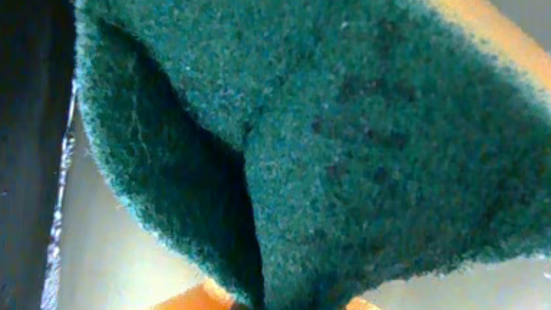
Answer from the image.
### In three-dimensional space, how far apart are the spot at pixel (501, 290) and the spot at pixel (178, 264)? Use a full sentence.
The spot at pixel (178, 264) lies at a distance from the spot at pixel (501, 290) of about 9.3 cm.

### What's the straight distance from the spot at pixel (20, 142) over to the spot at pixel (2, 274)? Use a full sentence.
The vector from the spot at pixel (20, 142) to the spot at pixel (2, 274) has a length of 4.0 cm.

### Can you tell how far the spot at pixel (20, 142) is from the camera? Use a full sentence.
The z-distance from the camera to the spot at pixel (20, 142) is 11.9 cm.

### Estimate, in the real 3D scene, the distance from the spot at pixel (25, 105) to the spot at pixel (497, 290). Use a full sentence.
A straight line from the spot at pixel (25, 105) to the spot at pixel (497, 290) would be 13.3 cm long.

### Find the depth of the spot at pixel (436, 284). Use a full sentence.
Relative to the camera, the spot at pixel (436, 284) sits at a depth of 13.2 cm.

### How far is the spot at pixel (178, 264) from where the picture was taken? Use a full sentence.
In camera coordinates, the spot at pixel (178, 264) has a depth of 14.4 cm.

